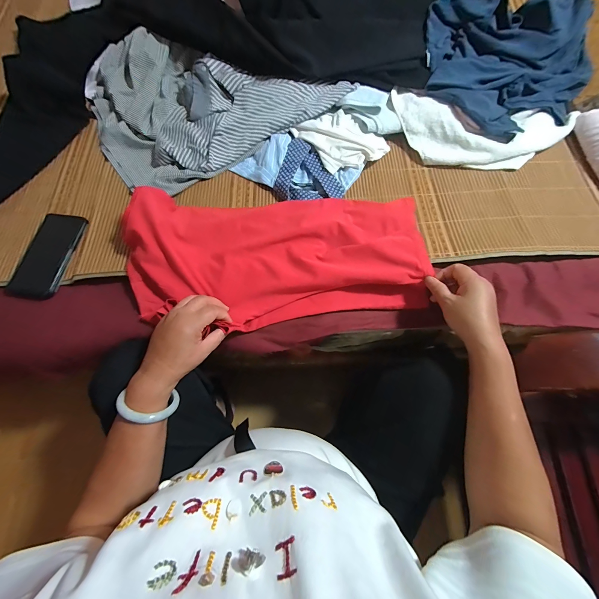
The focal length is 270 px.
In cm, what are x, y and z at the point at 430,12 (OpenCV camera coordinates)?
(27.7, -61.0, 57.5)

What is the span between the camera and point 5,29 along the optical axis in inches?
27.91

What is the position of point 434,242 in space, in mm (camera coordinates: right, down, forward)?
(239, -100, 480)

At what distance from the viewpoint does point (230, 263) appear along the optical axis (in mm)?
455

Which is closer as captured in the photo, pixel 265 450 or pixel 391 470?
pixel 265 450

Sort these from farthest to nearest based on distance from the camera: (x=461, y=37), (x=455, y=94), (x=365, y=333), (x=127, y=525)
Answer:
(x=461, y=37) > (x=455, y=94) > (x=365, y=333) > (x=127, y=525)

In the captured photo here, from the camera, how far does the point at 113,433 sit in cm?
35.3

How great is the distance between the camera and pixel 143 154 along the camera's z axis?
1.845ft

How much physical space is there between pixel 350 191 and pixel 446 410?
0.41 m

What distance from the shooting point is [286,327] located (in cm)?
45.8

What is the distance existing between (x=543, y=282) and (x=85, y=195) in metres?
0.86

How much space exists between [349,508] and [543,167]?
2.284 ft

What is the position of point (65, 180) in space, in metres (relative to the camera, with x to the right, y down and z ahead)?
(-0.475, -0.241, 0.550)

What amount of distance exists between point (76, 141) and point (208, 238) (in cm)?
41.3

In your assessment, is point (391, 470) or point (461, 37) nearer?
point (391, 470)

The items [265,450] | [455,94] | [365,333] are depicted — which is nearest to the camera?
[265,450]

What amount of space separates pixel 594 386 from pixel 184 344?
50.6 cm

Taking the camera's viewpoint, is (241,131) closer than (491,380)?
No

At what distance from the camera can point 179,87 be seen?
60.4cm

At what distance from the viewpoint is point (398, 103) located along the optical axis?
21.97 inches

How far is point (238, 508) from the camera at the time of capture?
24.7 cm

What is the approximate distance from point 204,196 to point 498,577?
0.64m

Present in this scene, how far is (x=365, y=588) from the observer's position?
18.7 cm
